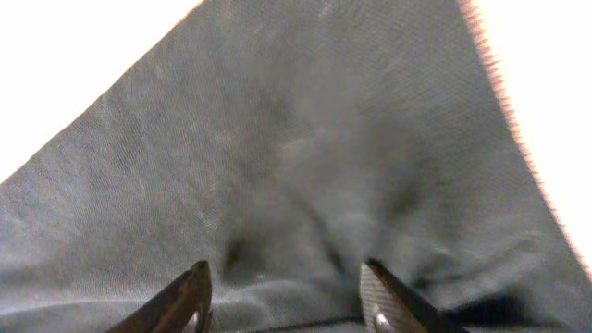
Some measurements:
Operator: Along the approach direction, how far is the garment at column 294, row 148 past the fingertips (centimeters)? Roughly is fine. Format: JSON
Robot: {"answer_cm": 2}
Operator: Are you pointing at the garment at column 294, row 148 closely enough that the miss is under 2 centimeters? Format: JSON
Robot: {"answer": false}
